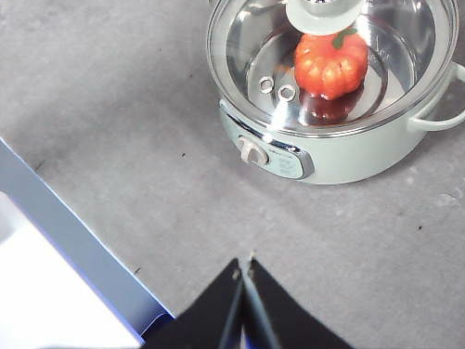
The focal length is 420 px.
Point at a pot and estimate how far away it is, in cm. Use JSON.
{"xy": [348, 152], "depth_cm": 39.5}
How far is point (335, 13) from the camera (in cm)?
36.7
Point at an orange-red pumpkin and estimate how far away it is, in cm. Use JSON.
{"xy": [331, 63], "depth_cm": 42.8}
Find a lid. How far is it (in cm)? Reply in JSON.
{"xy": [255, 22], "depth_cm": 48.2}
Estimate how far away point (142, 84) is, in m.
0.604
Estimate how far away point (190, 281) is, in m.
0.488
